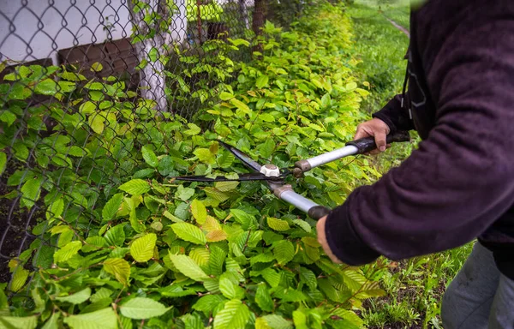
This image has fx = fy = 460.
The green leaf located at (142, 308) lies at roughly 31 inches from the camera.
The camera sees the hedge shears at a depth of 40 inches.
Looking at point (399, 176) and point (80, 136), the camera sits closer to point (399, 176).
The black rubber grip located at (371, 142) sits 42 inches from the camera.
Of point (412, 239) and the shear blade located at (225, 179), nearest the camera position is point (412, 239).
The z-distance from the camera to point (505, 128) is 24 inches.
